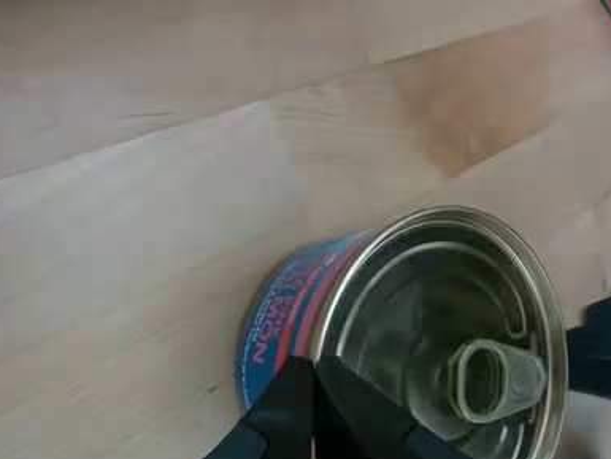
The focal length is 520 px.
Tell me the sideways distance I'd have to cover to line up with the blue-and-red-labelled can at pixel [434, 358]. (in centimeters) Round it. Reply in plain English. With respect to the gripper tips, the lateral displacement of the blue-and-red-labelled can at pixel [434, 358] is 3 centimeters right.
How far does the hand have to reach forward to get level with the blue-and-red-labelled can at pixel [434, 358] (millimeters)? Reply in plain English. The gripper's remaining advance to be level with the blue-and-red-labelled can at pixel [434, 358] is 15 millimeters.
